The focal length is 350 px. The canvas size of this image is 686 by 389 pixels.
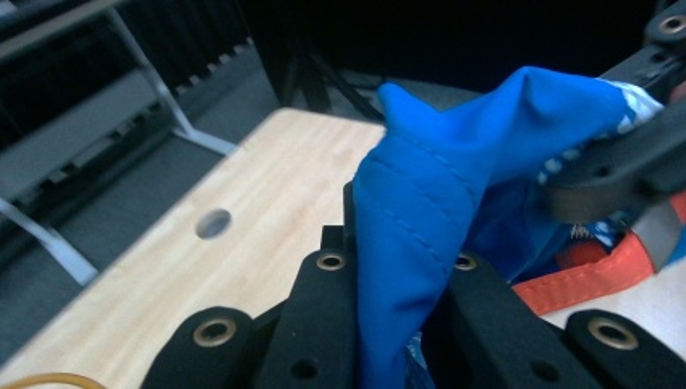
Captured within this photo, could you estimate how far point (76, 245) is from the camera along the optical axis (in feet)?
4.729

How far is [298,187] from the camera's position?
48.1 cm

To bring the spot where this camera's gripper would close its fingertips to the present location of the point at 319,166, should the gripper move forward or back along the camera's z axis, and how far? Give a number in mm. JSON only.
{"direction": "forward", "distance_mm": 388}

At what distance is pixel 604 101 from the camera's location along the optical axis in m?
0.085

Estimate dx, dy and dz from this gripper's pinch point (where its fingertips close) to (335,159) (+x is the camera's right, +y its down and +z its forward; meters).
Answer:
(-0.020, -0.058, 0.389)

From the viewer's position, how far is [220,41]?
7.434 ft

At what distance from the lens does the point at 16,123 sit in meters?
1.461

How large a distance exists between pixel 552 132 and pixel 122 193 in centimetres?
188.9

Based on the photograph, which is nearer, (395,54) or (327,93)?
(395,54)

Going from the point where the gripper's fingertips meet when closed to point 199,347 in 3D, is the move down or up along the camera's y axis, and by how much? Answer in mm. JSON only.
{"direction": "down", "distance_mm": 17}

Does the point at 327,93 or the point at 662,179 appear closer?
the point at 662,179

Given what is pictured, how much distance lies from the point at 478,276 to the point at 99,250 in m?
1.670

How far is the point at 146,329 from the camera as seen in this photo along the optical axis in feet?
1.243

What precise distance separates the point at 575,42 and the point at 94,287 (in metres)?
1.284

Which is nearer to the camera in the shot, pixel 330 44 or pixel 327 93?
pixel 330 44

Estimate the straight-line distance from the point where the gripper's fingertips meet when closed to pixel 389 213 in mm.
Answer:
48

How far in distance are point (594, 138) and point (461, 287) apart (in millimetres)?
59

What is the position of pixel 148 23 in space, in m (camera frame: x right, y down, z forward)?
(-1.064, -0.934, 1.901)

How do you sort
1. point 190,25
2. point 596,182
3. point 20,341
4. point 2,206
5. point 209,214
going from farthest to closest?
point 190,25, point 2,206, point 20,341, point 209,214, point 596,182

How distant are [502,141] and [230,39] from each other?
2587 mm

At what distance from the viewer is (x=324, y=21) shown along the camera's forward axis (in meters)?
1.517

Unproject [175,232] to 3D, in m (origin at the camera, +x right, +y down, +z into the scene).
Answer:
(-0.226, 0.051, 0.473)

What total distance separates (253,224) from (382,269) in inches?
16.02

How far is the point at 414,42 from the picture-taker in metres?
1.348

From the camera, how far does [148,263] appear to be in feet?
1.463

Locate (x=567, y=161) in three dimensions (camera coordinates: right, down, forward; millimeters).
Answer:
(55, -8, 86)

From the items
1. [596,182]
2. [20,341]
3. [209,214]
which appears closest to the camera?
[596,182]
